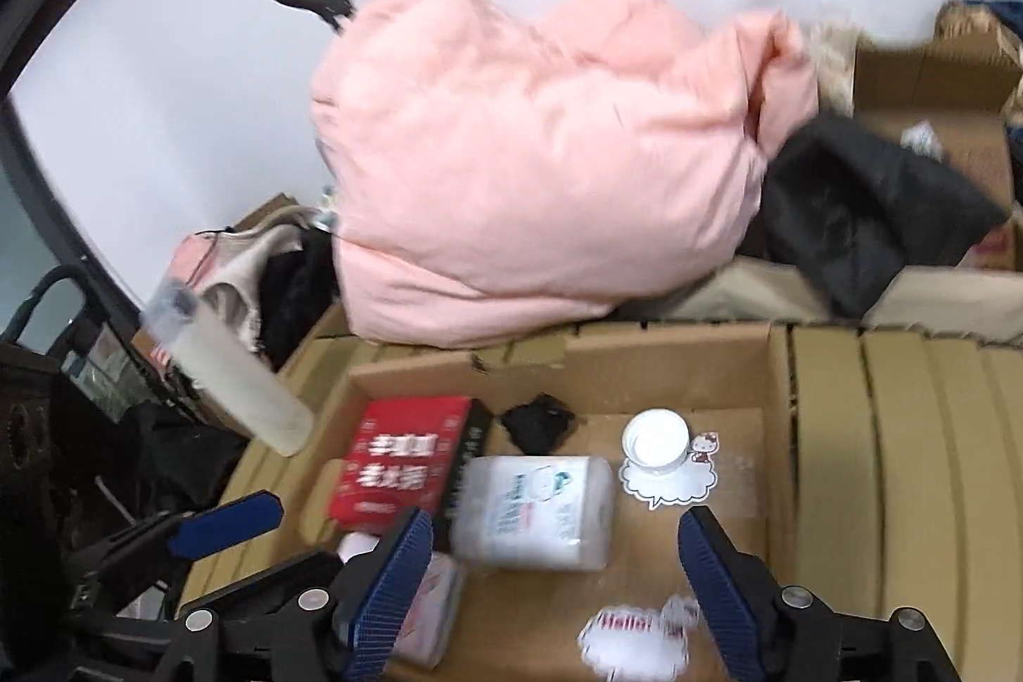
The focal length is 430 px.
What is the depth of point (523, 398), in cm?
29.6
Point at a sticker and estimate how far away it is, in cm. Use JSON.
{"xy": [637, 639], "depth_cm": 20.1}
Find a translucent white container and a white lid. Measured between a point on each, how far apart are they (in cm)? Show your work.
Translucent white container: pixel (535, 512), depth ≈ 22.2 cm
White lid: pixel (654, 442), depth ≈ 25.3 cm
Offset in the image plane ≈ 7.8 cm
Depth offset = 25.3 − 22.2 = 3.1 cm
Total distance = √(offset in the image plane² + depth offset²) = √(7.8² + 3.1²) = 8.4 cm
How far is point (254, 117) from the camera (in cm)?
74.1
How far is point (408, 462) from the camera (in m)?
0.289
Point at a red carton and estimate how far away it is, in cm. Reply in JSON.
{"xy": [404, 463], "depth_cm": 29.0}
